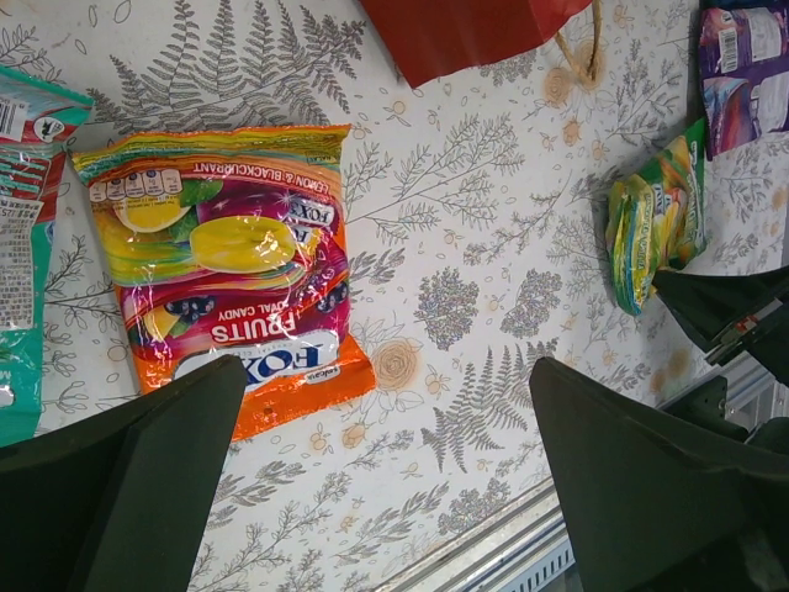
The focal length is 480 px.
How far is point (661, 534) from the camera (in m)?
0.08
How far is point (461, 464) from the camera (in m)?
0.41
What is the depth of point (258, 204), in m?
0.25
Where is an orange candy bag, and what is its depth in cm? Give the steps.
Position in the image: (220, 225)
Edges: (117, 294), (348, 269)
Apparent size = sqrt((348 - 117)**2 + (294 - 269)**2) = 232 px
Actual size ~ 12.2 cm
Distance = focal length * actual size / apparent size = 480 * 12.2 / 232 = 25.2 cm
